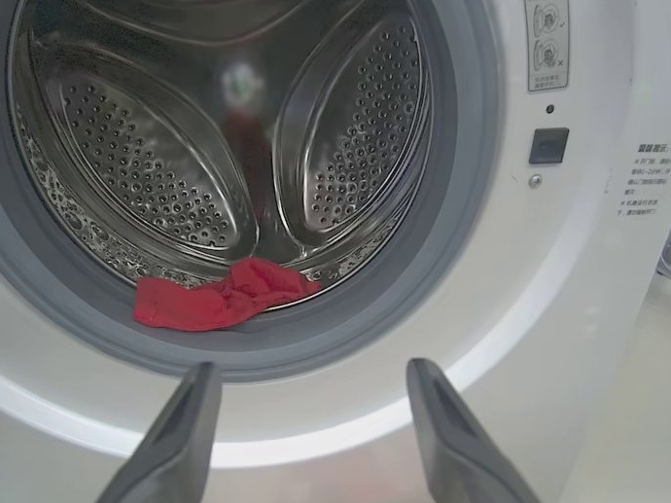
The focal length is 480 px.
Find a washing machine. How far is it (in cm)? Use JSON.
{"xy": [9, 127], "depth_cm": 30.0}
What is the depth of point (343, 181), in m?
0.626
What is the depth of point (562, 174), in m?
0.292
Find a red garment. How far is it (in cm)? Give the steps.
Position in the image: (212, 310)
Opposite edges: (134, 312), (307, 279)
Size in pixels = sqrt((307 - 134)^2 + (312 - 279)^2) = 176 px
Real size: about 12.7 cm
Distance from the camera = focal length * real size / size in pixels = 480 * 12.7 / 176 = 34.6 cm
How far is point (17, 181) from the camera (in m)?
0.302
